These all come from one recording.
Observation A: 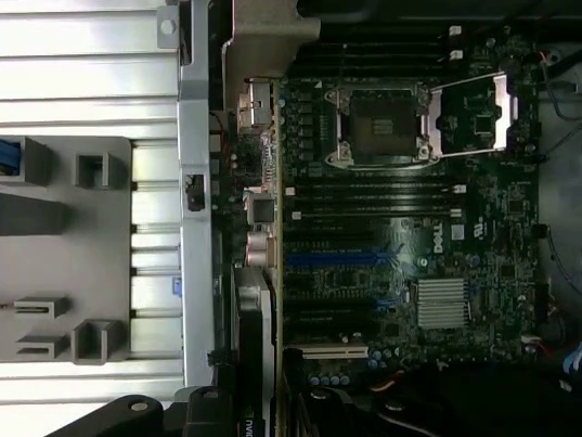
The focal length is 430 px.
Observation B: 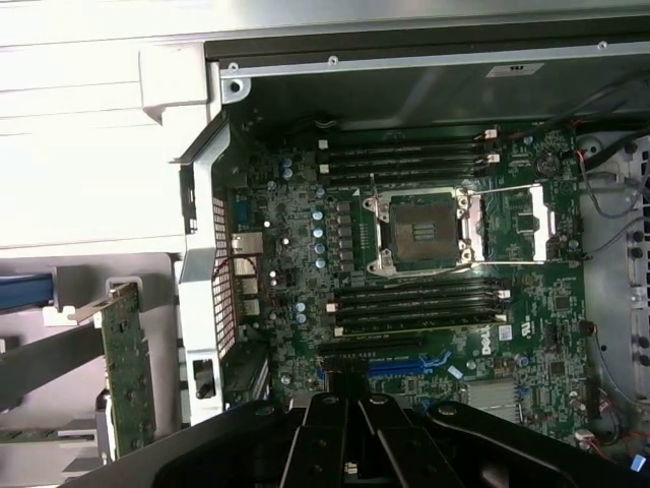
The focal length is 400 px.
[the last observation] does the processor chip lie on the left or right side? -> right
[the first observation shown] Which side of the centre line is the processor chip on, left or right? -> right
